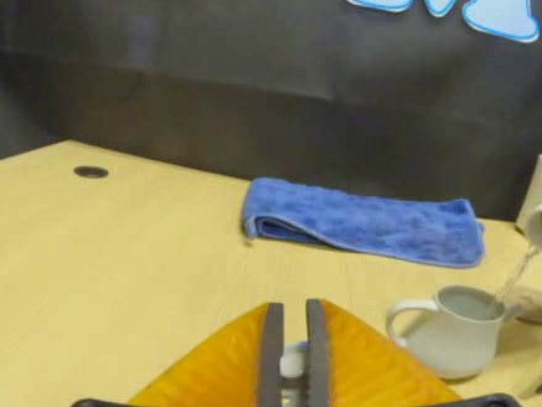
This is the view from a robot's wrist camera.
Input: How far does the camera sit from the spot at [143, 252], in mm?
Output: 410 mm
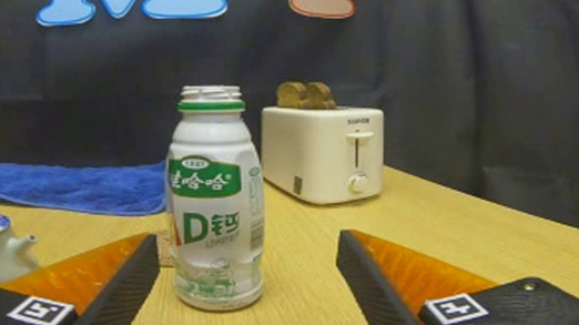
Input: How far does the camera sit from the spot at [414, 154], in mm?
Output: 728 mm
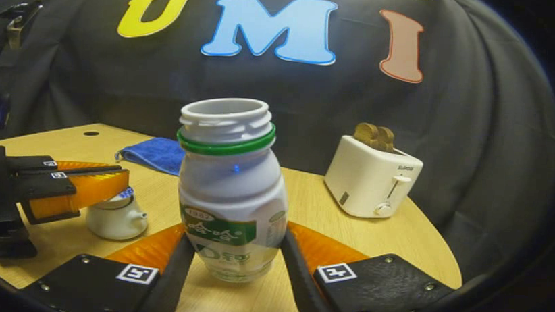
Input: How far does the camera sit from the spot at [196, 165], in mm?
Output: 85 mm
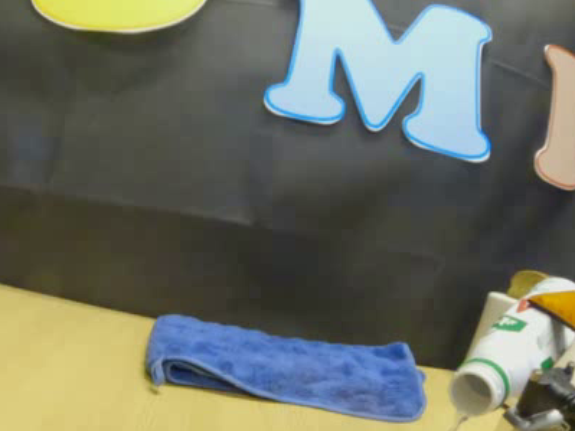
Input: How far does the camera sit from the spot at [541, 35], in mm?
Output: 848 mm
